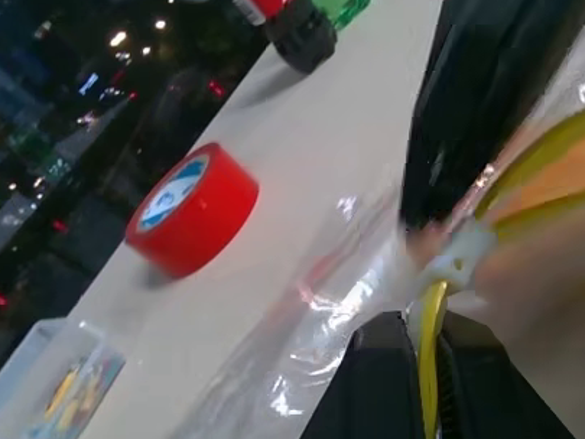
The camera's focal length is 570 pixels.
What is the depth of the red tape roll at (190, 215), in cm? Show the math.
Actual span ≈ 10.1 cm
Opposite edges: (147, 259), (239, 167)
Apparent span = √((239 − 147)² + (259 − 167)²) = 130 px
Depth = focal length × actual span / apparent span = 570 × 10.1 / 130 = 44.3 cm
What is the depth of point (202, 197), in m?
0.420
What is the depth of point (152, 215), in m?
0.460
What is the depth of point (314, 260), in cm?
32.1
